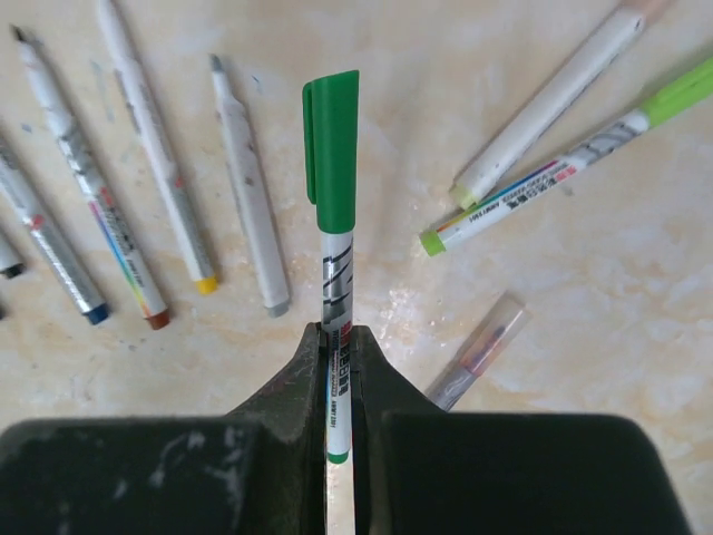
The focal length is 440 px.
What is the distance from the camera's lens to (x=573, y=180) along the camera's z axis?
187 millimetres

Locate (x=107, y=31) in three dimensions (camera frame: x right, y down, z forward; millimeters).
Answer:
(-98, -94, 169)

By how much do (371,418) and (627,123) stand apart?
167mm

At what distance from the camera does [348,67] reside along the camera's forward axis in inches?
6.96

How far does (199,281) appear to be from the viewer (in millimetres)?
196

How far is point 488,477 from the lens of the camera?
3.1 cm

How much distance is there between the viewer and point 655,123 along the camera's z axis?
171mm

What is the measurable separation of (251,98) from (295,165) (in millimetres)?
33

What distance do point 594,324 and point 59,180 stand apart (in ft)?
0.840

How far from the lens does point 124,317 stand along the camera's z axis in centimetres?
21.3

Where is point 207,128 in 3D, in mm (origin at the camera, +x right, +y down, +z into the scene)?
(-63, -61, 185)

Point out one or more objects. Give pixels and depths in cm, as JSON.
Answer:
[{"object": "lime-ended pen", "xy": [557, 178], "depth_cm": 17.8}, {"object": "pale pen", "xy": [546, 106], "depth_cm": 17.1}]

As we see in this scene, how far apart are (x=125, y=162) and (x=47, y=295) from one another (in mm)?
81

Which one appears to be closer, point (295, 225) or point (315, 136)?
point (315, 136)

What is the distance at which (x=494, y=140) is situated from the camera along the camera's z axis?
18.1 cm

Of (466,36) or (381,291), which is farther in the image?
(381,291)

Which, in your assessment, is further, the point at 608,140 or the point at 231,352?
the point at 231,352

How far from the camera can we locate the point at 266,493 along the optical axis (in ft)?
0.109
